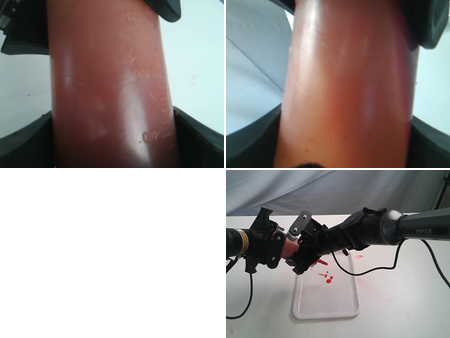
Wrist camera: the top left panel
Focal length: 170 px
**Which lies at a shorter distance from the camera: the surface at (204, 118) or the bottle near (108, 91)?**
The bottle near (108, 91)

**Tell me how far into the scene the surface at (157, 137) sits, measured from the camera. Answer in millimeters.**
77 mm

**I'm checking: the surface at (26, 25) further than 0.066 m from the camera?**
Yes

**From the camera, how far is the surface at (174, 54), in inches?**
12.2 in

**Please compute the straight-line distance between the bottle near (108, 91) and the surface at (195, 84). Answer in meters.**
0.250 m

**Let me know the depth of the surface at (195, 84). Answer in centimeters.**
28.2 cm

